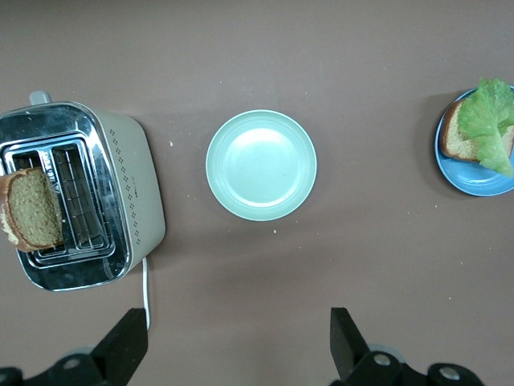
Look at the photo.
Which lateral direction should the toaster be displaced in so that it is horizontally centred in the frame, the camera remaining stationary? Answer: right
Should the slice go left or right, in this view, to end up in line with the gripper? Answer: right
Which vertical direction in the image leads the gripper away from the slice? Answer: down
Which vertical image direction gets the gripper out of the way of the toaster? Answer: down
